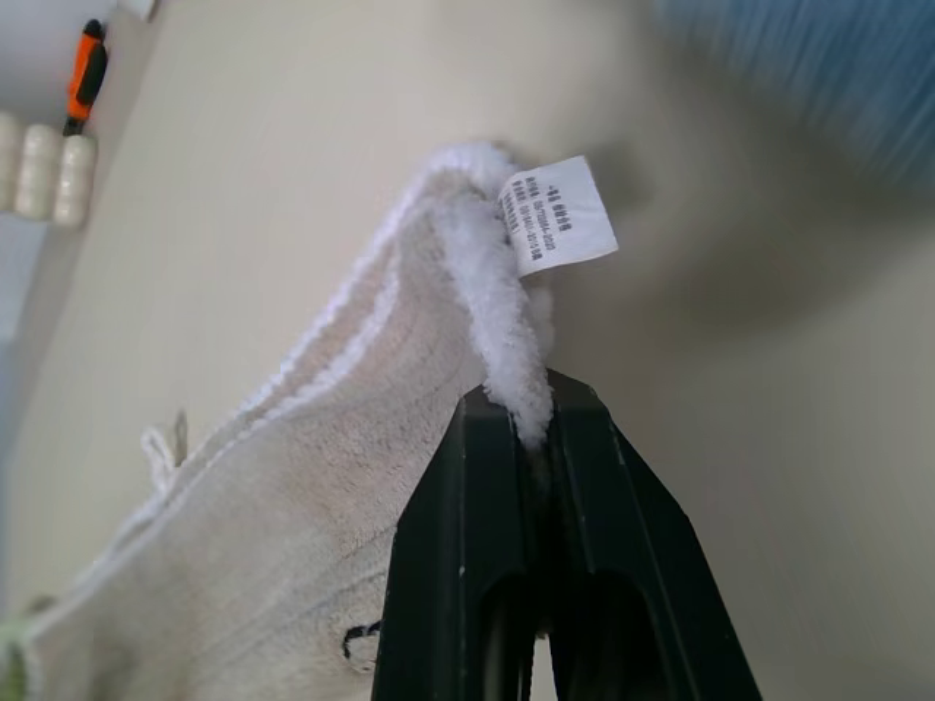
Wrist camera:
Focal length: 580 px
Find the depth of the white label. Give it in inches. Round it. 4 in
